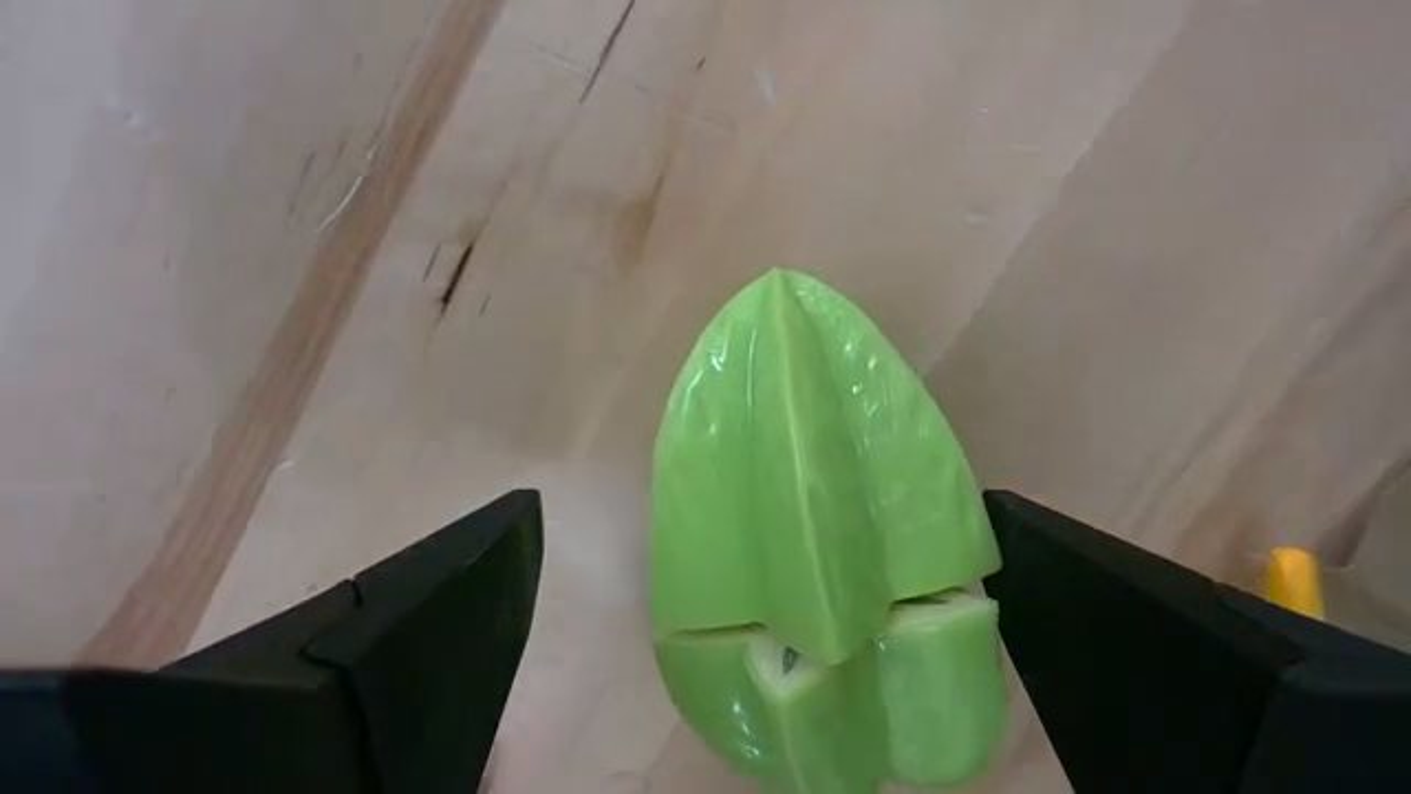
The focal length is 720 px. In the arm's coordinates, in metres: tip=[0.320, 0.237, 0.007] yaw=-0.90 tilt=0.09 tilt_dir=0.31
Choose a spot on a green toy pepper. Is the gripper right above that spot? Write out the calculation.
Green toy pepper: pixel (825, 631)
Going straight down, the gripper lands at: (776, 528)
Error right in the image ≈ 0.005 m
Error up in the image ≈ -0.004 m
Image right, in the arm's axes = (cos(yaw), sin(yaw)) = (cos(-0.90), sin(-0.90)) = (0.622, -0.783)
Image up, in the arm's axes = (-sin(yaw), cos(yaw)) = (0.783, 0.622)
Move = error right * image right + error up * image up = 0.005 * (0.622, -0.783) + (-0.004) * (0.783, 0.622) = (0.000, -0.006) m
Goal = tip + move = (0.320, 0.237) + (0.000, -0.006) = (0.320, 0.231) m
Distance to move = sqrt(0.000^2 + (-0.006)^2) = 0.006 m
Lined up (within 0.02 m)? 0.006 < 0.02, so yes
